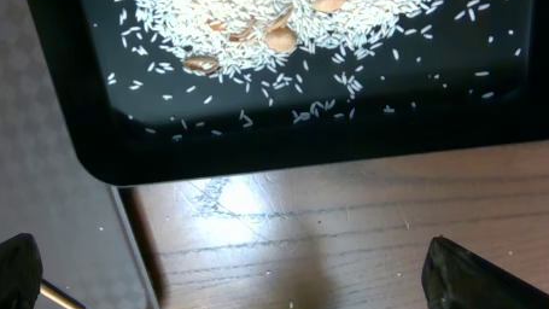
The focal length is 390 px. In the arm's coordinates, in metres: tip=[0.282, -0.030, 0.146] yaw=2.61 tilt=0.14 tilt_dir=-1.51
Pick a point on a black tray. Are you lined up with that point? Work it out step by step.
Black tray: at (545, 82)
Spot straight below the gripper: (247, 105)
Offset right in the image ≈ 0.163 m
Offset up in the image ≈ 0.021 m
Image right, in the arm's axes = (cos(yaw), sin(yaw)) = (cos(2.61), sin(2.61)) = (-0.862, 0.507)
Image up, in the arm's axes = (-sin(yaw), cos(yaw)) = (-0.507, -0.862)
Move = offset right × image right + offset up × image up = 0.163 × (-0.862, 0.507) + 0.021 × (-0.507, -0.862) = (-0.151, 0.065) m
New position = tip + move = (0.282, -0.030) + (-0.151, 0.065) = (0.131, 0.035) m
Distance to move = √((-0.151)² + 0.065²) = 0.164 m
Lined up (within 0.02 m)? 0.164 ≥ 0.02, so no
